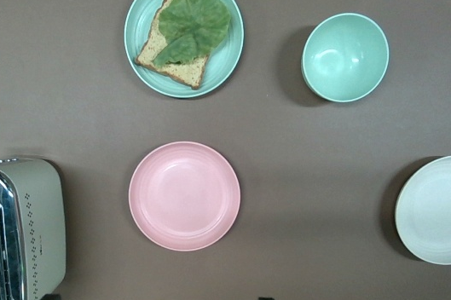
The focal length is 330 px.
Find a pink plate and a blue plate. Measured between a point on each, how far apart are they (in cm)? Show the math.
Pink plate: at (184, 191), depth ≈ 59.9 cm
Blue plate: at (224, 58), depth ≈ 56.1 cm
Gap across the image ≈ 23.7 cm
Depth gap = 59.9 - 56.1 = 3.8 cm
Straight-line distance = √(gap across the image² + depth gap²) = √(23.7² + 3.8²) = 24.0 cm
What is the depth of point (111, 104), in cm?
58.7
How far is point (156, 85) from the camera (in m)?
0.565
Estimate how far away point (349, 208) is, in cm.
60.0
